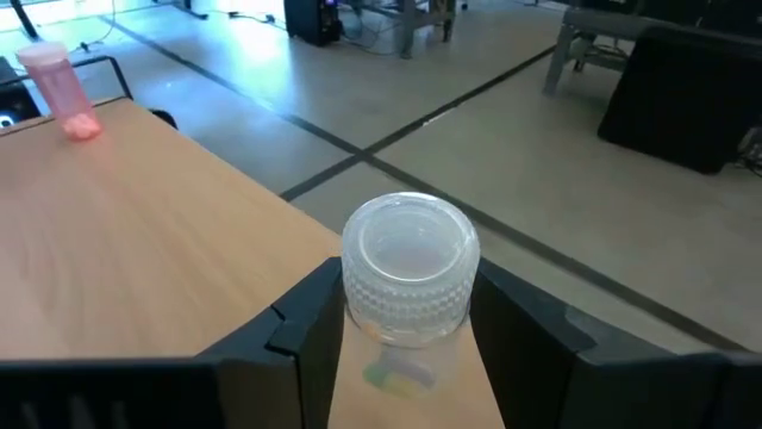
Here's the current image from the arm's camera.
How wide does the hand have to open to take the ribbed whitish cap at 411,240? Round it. My estimate is 3 centimetres.
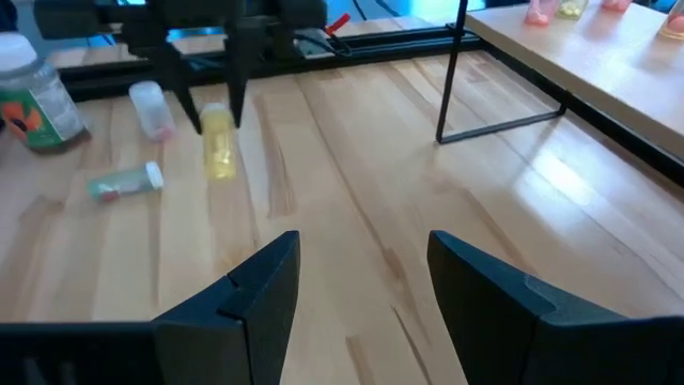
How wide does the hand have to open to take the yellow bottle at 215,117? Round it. My estimate is 2 centimetres.
